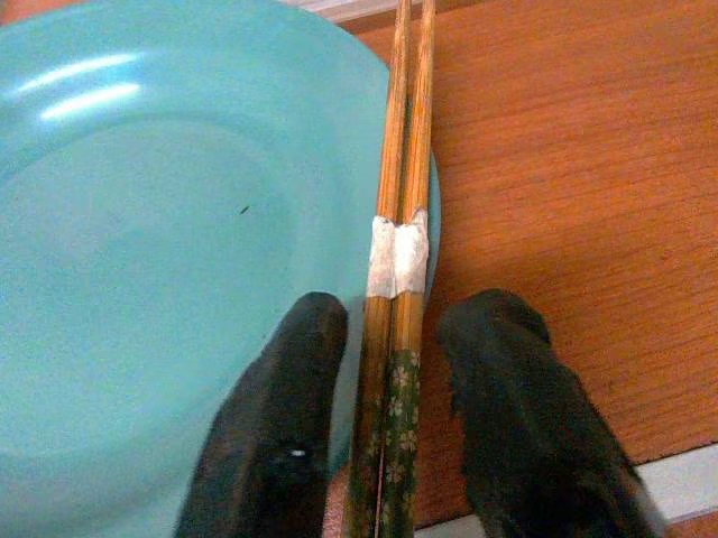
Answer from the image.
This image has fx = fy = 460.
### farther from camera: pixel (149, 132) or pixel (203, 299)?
pixel (149, 132)

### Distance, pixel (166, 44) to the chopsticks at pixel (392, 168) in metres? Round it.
0.13

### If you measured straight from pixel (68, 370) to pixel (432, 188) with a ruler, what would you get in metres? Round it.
0.12

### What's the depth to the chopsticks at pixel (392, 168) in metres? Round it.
0.12

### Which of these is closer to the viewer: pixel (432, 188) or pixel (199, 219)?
pixel (432, 188)

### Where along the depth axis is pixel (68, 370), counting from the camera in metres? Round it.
0.13

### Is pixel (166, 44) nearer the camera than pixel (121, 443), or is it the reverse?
pixel (121, 443)

